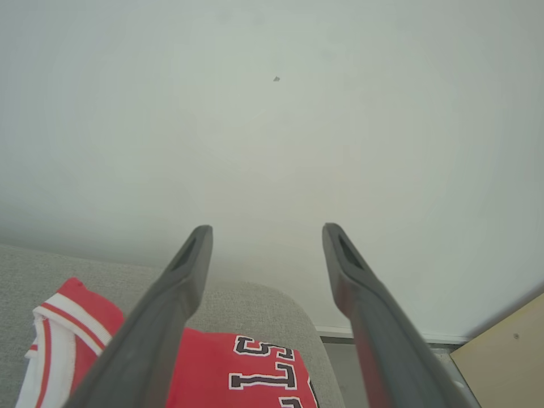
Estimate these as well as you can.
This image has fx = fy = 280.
Need depth of the spot at x=323, y=182 from the camera.

Roughly 38.0 centimetres.

i need the depth for the pale wall at pixel x=277, y=142

34.1 centimetres, roughly.

Tell me how much more distant the spot at x=152, y=143 is than the spot at x=198, y=281.

Roughly 23.3 centimetres farther from the camera.

